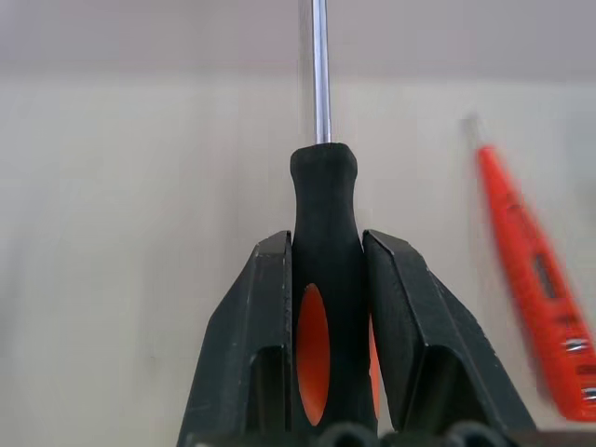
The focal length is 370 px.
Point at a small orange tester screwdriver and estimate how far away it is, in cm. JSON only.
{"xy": [560, 334], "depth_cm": 12.1}
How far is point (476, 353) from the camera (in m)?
0.06
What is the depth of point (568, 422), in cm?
12.2
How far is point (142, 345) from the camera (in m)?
0.12
